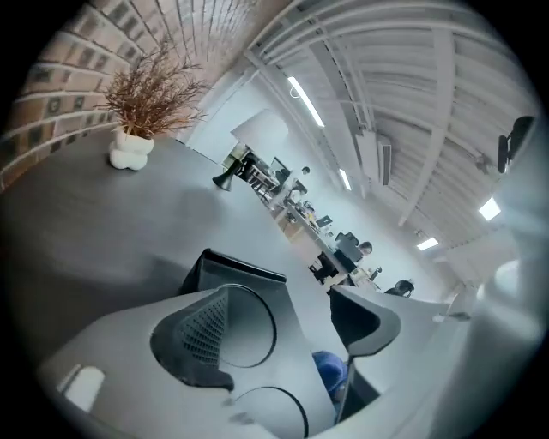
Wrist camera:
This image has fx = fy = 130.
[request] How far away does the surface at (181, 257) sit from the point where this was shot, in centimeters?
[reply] 18.1 centimeters
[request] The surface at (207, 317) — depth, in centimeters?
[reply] 6.5 centimeters
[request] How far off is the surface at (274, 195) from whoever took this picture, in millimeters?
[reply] 3543 millimeters
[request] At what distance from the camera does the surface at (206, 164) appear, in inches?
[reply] 23.6 inches
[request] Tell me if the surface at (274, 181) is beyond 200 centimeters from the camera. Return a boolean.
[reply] true
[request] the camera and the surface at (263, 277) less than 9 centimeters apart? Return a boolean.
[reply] false
